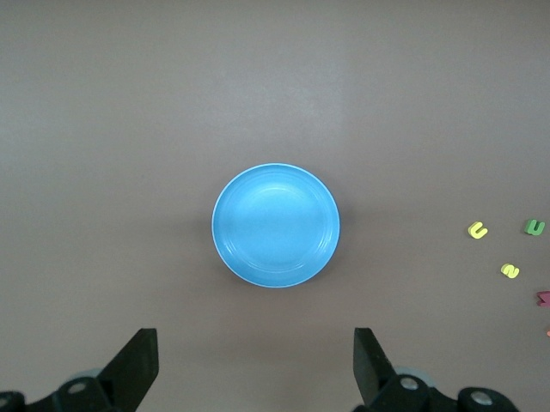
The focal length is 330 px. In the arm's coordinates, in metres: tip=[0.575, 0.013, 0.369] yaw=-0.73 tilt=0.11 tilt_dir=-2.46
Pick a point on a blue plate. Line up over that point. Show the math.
Blue plate: at (276, 221)
Where the gripper would land: (275, 203)
Offset right in the image ≈ 0.001 m
Offset up in the image ≈ -0.028 m
Image right, in the arm's axes = (cos(yaw), sin(yaw)) = (cos(-0.73), sin(-0.73)) = (0.745, -0.667)
Image up, in the arm's axes = (-sin(yaw), cos(yaw)) = (0.667, 0.745)
Move = offset right × image right + offset up × image up = 0.001 × (0.745, -0.667) + (-0.028) × (0.667, 0.745) = (-0.018, -0.022) m
New position = tip + move = (0.575, 0.013) + (-0.018, -0.022) = (0.557, -0.009) m
Distance to move = √((-0.018)² + (-0.022)²) = 0.028 m
Lined up before moving (within 0.02 m)? 0.028 ≥ 0.02, so no
